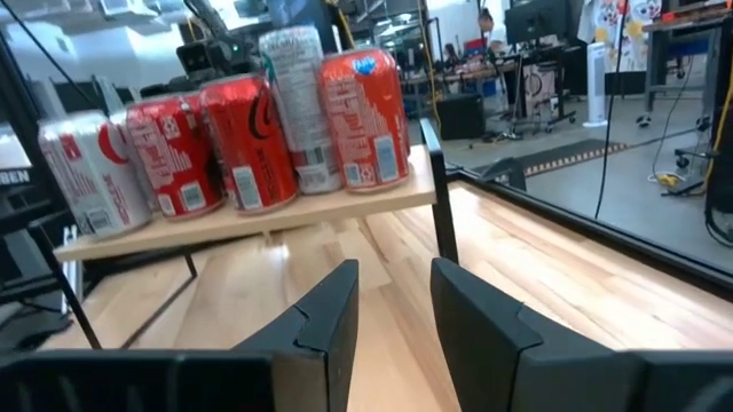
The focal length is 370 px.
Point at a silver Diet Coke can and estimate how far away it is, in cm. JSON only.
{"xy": [83, 147], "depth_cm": 34.2}
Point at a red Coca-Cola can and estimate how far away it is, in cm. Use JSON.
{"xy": [237, 102], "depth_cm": 31.4}
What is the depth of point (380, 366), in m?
0.338
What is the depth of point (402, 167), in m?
0.336
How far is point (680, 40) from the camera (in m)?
3.536
